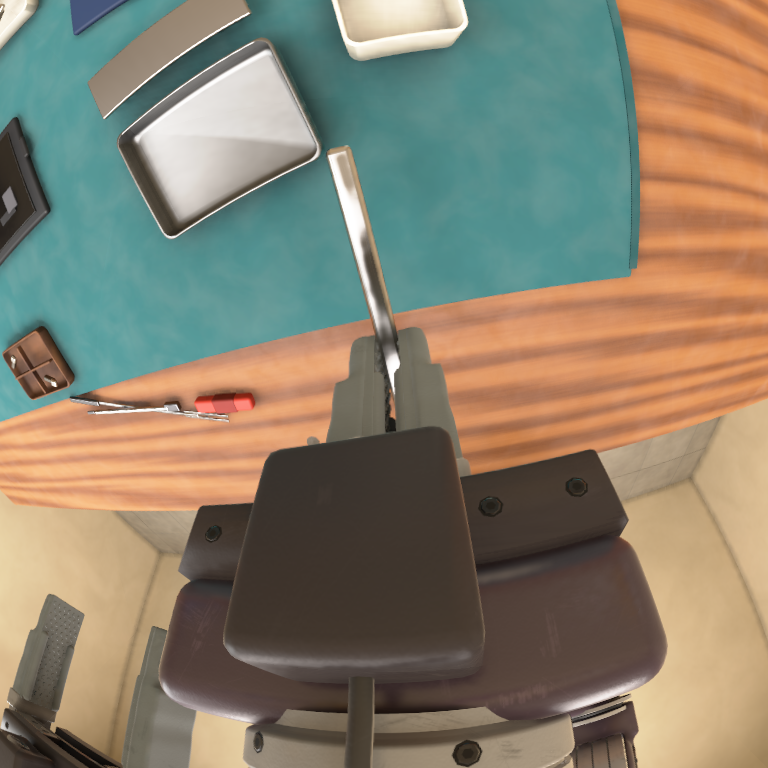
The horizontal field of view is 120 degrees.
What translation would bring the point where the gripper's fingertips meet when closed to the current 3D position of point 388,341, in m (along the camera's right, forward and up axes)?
(-0.002, -0.011, 0.006)

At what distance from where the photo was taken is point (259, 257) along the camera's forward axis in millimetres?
294

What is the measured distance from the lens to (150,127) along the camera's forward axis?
0.210m

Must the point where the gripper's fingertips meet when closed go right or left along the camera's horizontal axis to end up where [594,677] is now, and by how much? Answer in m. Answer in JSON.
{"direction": "right", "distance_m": 0.027}

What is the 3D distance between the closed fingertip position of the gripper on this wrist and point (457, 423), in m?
0.282

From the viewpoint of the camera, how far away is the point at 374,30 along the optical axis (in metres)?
0.179

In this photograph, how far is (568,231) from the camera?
0.278 meters

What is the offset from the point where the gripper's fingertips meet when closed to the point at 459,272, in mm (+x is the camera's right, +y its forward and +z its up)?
(62, 148, 87)

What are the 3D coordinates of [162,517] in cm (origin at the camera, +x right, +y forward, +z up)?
(-142.0, 195.0, -85.6)

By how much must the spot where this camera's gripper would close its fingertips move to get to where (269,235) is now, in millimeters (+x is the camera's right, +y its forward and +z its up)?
(-101, 125, 115)

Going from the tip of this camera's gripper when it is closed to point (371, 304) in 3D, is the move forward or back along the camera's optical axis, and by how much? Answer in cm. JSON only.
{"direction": "back", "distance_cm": 2.1}

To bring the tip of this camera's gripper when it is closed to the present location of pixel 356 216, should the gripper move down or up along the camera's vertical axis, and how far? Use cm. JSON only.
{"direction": "up", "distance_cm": 4.6}

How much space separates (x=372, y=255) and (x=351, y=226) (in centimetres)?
1.3

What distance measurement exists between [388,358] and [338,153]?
83mm

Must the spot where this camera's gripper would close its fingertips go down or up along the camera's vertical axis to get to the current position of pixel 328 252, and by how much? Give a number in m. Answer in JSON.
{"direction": "up", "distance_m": 0.100}

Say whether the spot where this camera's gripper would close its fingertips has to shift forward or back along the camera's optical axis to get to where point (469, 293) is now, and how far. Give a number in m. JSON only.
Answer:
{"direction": "forward", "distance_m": 0.160}

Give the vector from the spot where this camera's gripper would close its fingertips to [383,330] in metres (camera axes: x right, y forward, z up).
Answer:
(-0.004, -0.014, 0.010)

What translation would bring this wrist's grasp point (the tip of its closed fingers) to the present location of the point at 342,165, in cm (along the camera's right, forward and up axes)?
(-1.8, -5.3, 6.1)

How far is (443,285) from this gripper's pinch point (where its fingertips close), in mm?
180
